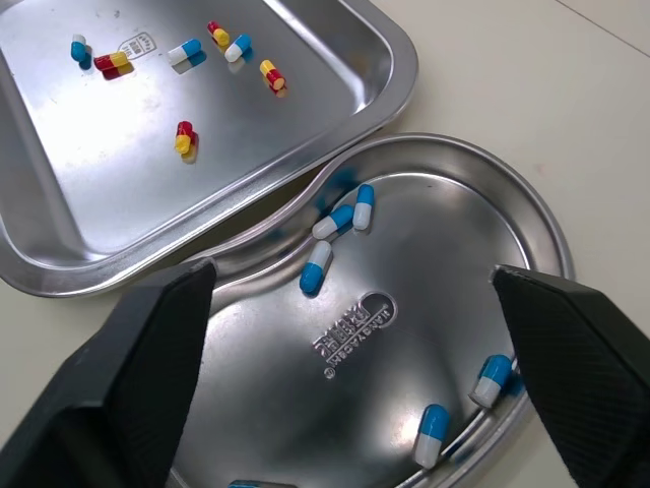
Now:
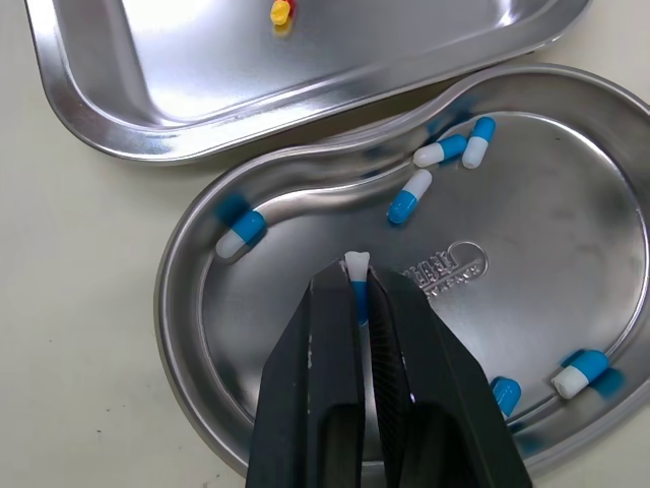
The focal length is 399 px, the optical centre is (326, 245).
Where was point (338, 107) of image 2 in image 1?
[234, 209]
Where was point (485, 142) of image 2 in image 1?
[368, 205]
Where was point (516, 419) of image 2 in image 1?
[451, 442]
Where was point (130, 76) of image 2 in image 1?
[64, 225]
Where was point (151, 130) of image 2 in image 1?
[81, 267]
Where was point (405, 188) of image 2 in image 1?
[310, 260]
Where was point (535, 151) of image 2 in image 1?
[413, 201]
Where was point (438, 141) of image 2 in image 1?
[329, 214]
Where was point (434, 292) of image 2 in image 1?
[354, 344]
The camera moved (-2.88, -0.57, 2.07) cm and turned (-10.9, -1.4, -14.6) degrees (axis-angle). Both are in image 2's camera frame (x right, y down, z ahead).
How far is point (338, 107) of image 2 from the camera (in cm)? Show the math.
Same point in image 1: (234, 209)
Lens distortion: small
Corrected for the turn = (234, 209) rotated by (10.9, 1.4, 14.6) degrees = (263, 109)
Parallax in x = 263 - 338 = -75 px
Pixels from centre = 263 - 326 = -63 px
Depth = (focal length × move right - pixels from centre × move ahead) / parallax = (399 × (-2.88) - (-63) × 2.07) / (-75) = (-1149.12 - (-130.41)) / (-75) = -1018.71 / (-75) = 13.6 cm
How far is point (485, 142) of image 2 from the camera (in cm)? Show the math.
Same point in image 1: (368, 205)
Lens distortion: small
Corrected for the turn = (368, 205) rotated by (10.9, 1.4, 14.6) degrees = (398, 140)
Parallax in x = 398 - 485 = -87 px
Pixels from centre = 398 - 326 = 72 px
Depth = (focal length × move right - pixels from centre × move ahead) / parallax = (399 × (-2.88) - 72 × 2.07) / (-87) = (-1149.12 - 149.04) / (-87) = -1298.16 / (-87) = 14.9 cm
